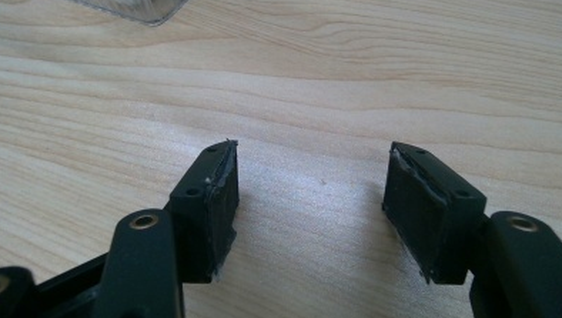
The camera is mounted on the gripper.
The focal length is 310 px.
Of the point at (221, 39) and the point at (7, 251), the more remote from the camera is the point at (221, 39).
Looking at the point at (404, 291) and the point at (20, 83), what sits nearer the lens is the point at (404, 291).
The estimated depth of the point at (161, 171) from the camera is 11.6 centimetres.
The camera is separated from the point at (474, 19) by 15.5 centimetres.
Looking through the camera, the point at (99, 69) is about 14.1 centimetres away.
